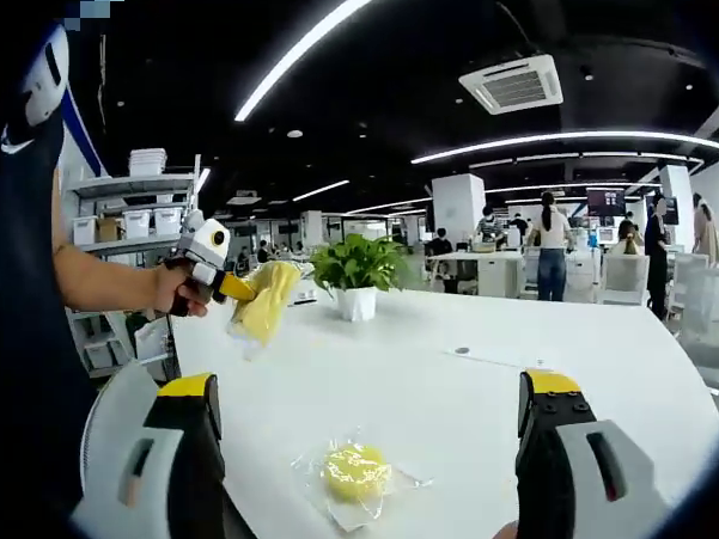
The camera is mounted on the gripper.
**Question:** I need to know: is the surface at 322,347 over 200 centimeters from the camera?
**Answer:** no

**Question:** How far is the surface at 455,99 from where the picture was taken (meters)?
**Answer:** 2.416 meters

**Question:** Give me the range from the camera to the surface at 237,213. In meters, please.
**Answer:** 5.541 meters

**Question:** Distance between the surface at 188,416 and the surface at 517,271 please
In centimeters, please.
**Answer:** 363.2 centimeters

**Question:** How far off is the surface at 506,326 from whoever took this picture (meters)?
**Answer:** 0.723 meters

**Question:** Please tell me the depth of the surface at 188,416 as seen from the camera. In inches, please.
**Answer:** 2.6 inches

